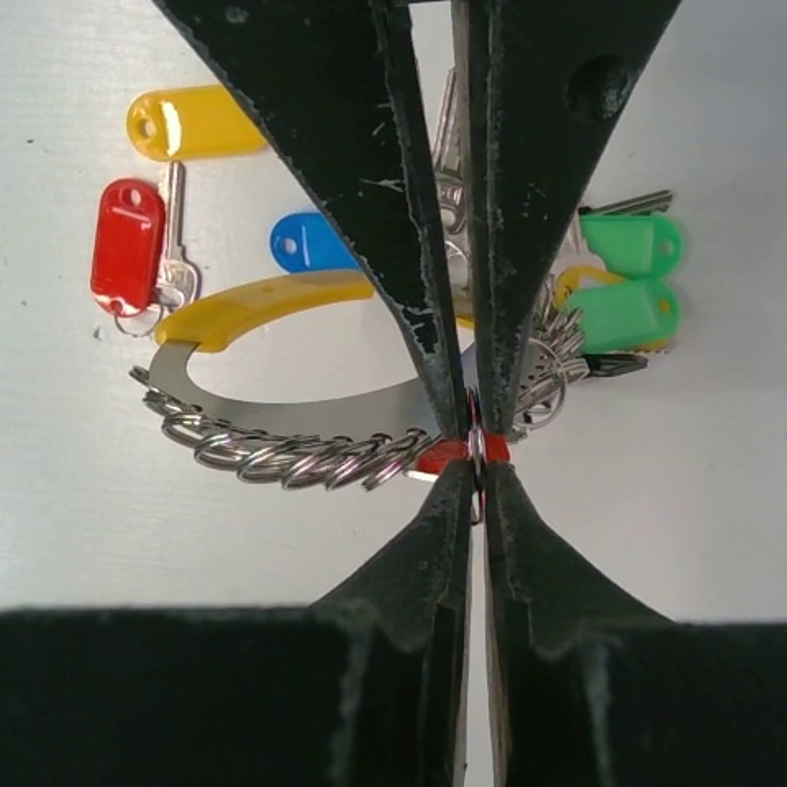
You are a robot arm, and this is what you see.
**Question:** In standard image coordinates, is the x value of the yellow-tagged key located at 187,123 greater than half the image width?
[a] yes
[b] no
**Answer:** [b] no

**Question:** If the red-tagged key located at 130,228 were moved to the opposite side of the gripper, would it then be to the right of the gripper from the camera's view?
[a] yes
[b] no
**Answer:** [a] yes

